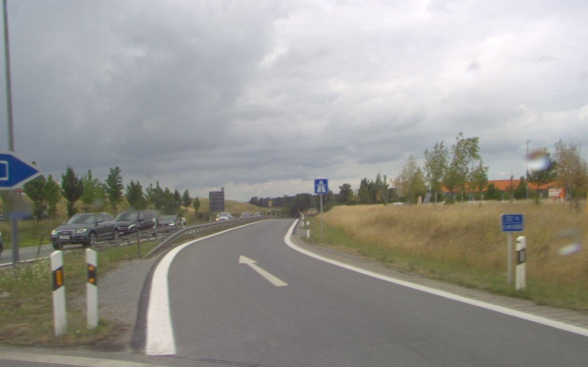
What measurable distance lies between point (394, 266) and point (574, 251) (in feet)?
14.1

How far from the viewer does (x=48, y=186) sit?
148 feet

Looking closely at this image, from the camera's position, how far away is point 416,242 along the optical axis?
20398mm

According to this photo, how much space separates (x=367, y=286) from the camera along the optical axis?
9.59 meters

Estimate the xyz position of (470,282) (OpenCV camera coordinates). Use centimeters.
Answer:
(363, 197, 1018)

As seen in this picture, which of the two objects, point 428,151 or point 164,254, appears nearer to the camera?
point 164,254

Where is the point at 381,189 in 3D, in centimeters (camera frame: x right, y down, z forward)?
(1349, 96, 7664)

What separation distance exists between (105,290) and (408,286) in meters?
6.00

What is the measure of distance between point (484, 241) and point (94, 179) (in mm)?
57623

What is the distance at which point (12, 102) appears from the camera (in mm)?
11344

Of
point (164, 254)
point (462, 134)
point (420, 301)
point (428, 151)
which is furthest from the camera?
point (428, 151)

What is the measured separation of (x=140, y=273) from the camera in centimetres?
1183

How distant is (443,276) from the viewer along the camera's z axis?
35.3ft

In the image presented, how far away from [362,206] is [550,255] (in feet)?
133

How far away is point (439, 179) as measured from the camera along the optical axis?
44513mm

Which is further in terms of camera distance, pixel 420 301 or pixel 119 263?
pixel 119 263

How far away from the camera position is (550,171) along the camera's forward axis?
1570 inches

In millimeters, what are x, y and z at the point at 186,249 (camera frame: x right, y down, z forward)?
(-4271, 2527, 19204)

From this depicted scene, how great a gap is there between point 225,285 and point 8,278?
5.42m

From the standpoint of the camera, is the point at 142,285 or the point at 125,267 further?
the point at 125,267

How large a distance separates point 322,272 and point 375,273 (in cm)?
125

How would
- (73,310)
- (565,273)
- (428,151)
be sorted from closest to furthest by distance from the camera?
(73,310) < (565,273) < (428,151)

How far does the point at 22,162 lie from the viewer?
9.84 m
